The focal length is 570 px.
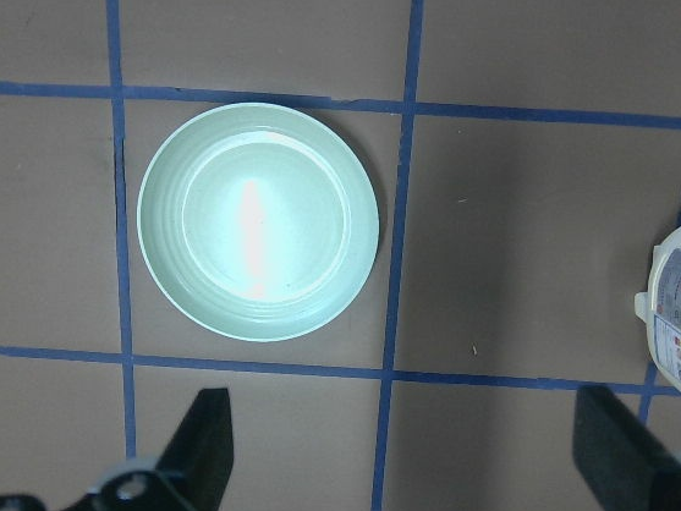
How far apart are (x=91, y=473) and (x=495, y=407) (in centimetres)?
38.6

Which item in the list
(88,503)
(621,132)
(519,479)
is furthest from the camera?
(519,479)

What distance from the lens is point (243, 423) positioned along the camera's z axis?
524mm

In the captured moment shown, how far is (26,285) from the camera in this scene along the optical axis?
1.681ft

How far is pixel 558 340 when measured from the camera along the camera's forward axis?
19.54 inches

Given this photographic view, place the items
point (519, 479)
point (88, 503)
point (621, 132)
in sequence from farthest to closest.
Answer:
1. point (519, 479)
2. point (621, 132)
3. point (88, 503)

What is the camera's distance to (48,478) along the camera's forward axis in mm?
544

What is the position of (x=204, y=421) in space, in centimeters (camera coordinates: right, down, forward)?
(-2.9, 3.6, 12.3)

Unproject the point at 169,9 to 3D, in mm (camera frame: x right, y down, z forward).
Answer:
(-139, -201, 466)

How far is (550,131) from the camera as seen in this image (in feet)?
1.535

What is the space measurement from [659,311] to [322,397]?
29.3 cm

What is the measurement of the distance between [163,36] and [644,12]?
39.1 cm

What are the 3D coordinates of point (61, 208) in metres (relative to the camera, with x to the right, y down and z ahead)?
(-0.242, -0.041, 0.499)

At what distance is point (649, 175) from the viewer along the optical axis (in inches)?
18.45

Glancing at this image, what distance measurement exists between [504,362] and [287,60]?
321mm

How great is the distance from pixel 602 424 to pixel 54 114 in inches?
19.48

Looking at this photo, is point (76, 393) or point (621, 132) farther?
point (76, 393)

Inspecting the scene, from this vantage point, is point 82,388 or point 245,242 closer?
point 245,242

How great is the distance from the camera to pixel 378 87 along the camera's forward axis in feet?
1.536

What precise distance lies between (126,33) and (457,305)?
36.0 centimetres

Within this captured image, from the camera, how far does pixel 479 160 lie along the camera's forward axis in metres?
0.475

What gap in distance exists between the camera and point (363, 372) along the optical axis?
511 millimetres

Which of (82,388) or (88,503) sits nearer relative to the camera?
(88,503)
